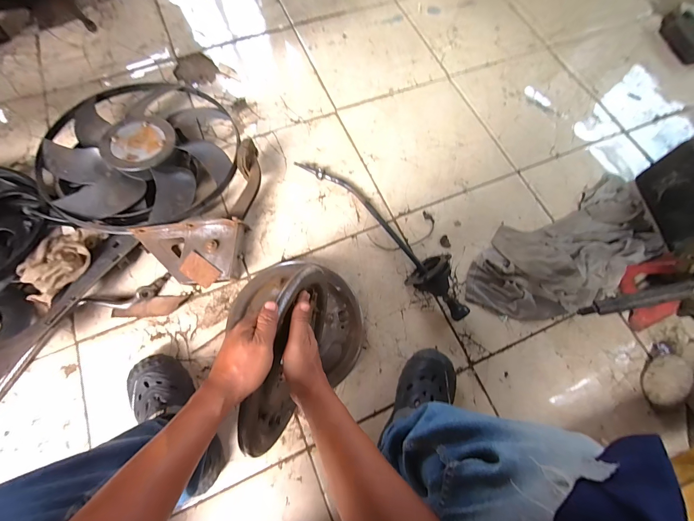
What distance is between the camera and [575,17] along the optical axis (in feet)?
3.350

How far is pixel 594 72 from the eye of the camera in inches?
36.24

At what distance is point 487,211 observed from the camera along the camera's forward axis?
0.800 metres

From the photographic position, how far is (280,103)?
89.6 centimetres

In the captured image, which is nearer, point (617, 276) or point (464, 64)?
point (617, 276)

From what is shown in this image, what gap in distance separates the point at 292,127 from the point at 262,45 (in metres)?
0.333

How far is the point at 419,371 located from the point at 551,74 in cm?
98.2

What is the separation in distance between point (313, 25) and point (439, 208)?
0.732 meters

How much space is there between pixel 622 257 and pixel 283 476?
34.67 inches

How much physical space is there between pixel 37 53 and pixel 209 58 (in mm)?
506

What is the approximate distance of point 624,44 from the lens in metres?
0.929

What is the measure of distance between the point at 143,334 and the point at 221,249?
0.258m

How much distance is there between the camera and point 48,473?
0.316 meters

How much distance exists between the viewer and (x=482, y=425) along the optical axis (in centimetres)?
35.2

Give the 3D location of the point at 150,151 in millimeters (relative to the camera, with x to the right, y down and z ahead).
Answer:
(-473, -262, 723)

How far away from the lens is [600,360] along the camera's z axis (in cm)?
67.4

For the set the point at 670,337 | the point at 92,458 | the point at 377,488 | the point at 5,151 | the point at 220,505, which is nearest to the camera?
the point at 377,488

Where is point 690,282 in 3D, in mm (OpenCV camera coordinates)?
(525, 33, 460)

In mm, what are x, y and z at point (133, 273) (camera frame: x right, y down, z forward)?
(-513, 31, 724)

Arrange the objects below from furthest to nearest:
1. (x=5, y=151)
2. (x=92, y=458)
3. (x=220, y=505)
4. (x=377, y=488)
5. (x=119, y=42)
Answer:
1. (x=119, y=42)
2. (x=5, y=151)
3. (x=220, y=505)
4. (x=92, y=458)
5. (x=377, y=488)

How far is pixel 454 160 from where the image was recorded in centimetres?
84.9

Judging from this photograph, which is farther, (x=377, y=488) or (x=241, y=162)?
(x=241, y=162)

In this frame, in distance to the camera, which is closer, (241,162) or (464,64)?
(241,162)
